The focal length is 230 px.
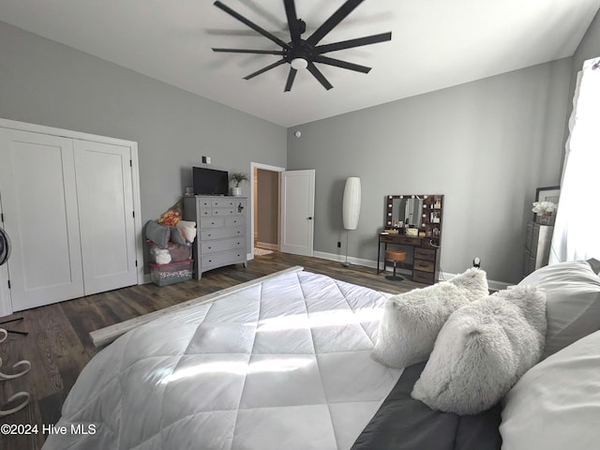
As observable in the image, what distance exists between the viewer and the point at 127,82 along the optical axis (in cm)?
307

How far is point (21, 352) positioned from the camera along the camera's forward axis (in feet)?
5.97

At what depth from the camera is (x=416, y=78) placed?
125 inches

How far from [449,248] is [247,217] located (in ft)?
11.4

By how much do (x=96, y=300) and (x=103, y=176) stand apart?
1536mm

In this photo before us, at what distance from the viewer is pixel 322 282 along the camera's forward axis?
170cm

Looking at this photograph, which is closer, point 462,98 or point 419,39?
point 419,39

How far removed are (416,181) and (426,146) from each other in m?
0.56

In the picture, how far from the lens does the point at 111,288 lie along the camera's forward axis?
3.07m

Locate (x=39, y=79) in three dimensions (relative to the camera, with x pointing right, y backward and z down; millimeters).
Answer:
(-2797, -2477, -1567)

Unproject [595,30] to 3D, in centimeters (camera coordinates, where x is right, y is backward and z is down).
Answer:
(269, -209, -177)

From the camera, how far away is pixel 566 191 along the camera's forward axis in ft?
6.91

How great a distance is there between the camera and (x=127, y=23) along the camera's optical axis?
2.27 meters

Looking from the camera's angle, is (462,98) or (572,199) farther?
(462,98)

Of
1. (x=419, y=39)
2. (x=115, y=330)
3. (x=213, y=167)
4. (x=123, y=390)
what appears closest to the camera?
(x=123, y=390)

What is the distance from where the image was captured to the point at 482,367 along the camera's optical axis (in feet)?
1.92

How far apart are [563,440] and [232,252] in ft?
13.0

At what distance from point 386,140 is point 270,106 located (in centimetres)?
216

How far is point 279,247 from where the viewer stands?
18.5 ft

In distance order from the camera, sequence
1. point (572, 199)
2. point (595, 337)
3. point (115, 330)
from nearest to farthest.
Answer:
point (595, 337) < point (115, 330) < point (572, 199)

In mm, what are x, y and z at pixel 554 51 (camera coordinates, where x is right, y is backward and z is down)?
(2879, -2605, -1967)

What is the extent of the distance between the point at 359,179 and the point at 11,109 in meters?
4.53
